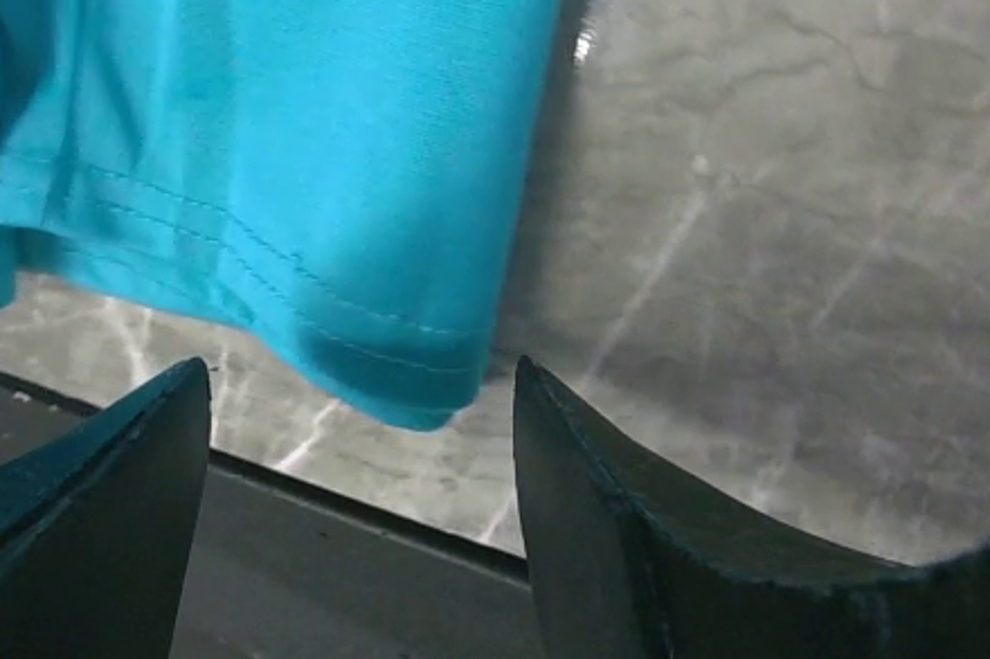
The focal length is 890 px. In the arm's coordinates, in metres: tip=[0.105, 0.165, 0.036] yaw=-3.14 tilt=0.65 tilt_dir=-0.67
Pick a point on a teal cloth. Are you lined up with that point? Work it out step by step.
Teal cloth: pixel (163, 23)
Going straight down, the gripper lands at: (379, 366)
Gap right in the image ≈ -0.054 m
Gap up in the image ≈ 0.051 m
Image right, in the arm's axes = (cos(yaw), sin(yaw)) = (cos(-3.14), sin(-3.14)) = (-1.000, -0.002)
Image up, in the arm's axes = (-sin(yaw), cos(yaw)) = (0.002, -1.000)
Move = gap right · image right + gap up · image up = -0.054 · (-1.000, -0.002) + 0.051 · (0.002, -1.000) = (0.054, -0.051) m
Goal = tip + move = (0.105, 0.165) + (0.054, -0.051) = (0.159, 0.114) m
Distance to move = √(0.054² + (-0.051)²) = 0.074 m
Lined up (within 0.02 m)? 0.074 ≥ 0.02, so no
